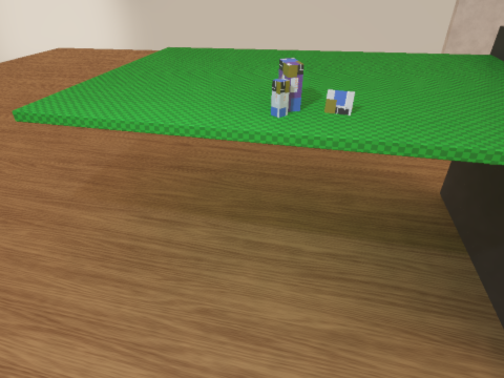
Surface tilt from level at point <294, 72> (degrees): 90
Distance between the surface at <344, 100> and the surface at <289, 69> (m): 0.15
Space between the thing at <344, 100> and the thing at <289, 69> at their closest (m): 0.06
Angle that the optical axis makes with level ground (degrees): 32
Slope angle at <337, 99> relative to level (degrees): 73
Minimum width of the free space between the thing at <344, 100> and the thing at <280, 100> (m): 0.09
